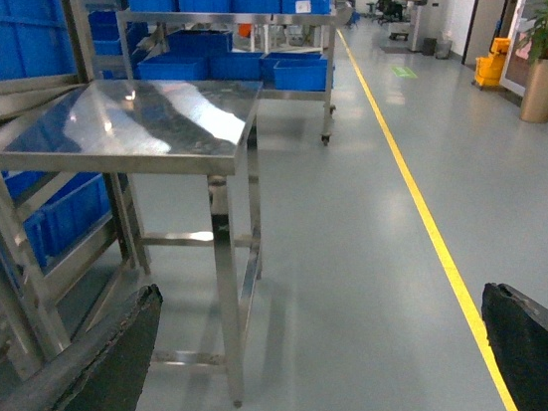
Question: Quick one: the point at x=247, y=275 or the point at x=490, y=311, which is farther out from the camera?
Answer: point at x=247, y=275

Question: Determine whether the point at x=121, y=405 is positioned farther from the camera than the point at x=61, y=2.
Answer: No

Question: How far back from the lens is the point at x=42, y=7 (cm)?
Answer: 116.9

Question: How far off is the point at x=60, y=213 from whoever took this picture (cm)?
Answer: 133.9

